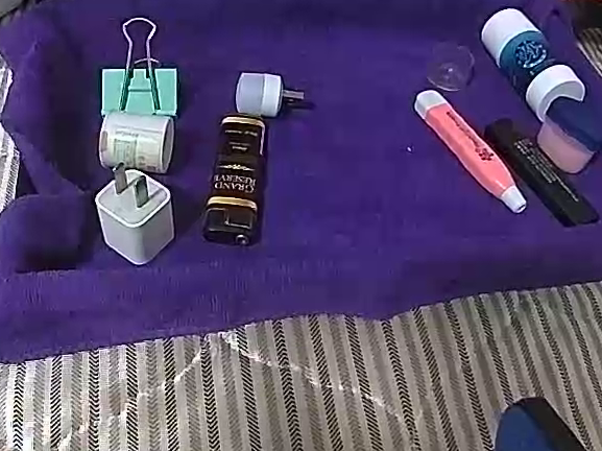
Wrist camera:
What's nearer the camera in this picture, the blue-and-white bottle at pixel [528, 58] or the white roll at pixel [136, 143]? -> the white roll
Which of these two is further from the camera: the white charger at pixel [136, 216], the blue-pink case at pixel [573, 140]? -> the blue-pink case
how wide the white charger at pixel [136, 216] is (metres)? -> 0.039 metres
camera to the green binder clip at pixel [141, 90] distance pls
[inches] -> 13.4 inches
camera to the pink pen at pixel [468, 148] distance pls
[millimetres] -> 322 millimetres
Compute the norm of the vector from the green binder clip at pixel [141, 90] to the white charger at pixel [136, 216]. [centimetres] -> 10.0 centimetres
